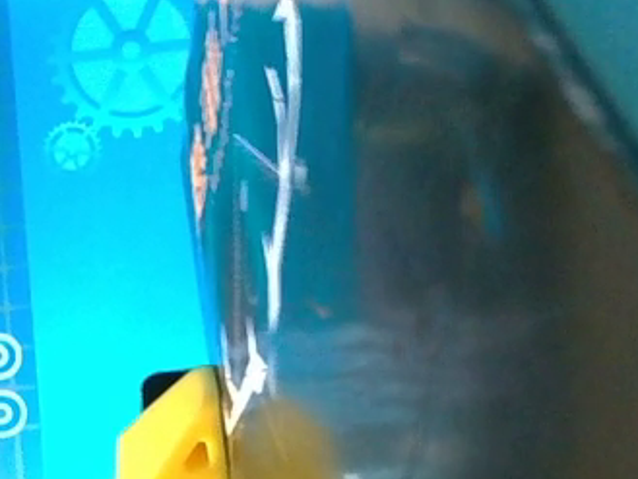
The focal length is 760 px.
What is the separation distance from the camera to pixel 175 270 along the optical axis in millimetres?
692

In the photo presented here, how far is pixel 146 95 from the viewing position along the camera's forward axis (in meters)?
0.711

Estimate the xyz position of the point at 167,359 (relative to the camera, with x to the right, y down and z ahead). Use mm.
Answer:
(-137, 109, 682)

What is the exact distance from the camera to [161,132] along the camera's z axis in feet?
2.321

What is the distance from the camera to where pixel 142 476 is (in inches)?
6.08

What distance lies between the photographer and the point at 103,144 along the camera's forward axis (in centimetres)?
70.8

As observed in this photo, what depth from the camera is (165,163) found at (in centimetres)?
70.4

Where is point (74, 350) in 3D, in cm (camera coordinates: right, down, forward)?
(-22.2, 10.1, 68.5)

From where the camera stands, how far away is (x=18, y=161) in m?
0.708

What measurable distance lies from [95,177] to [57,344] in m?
0.156

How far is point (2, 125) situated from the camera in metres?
0.712

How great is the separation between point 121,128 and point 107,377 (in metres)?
0.227

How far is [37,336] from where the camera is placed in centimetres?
68.8

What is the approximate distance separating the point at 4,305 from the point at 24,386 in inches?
3.01

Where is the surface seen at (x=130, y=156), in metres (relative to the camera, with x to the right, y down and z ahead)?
(-0.172, -0.075, 0.706)
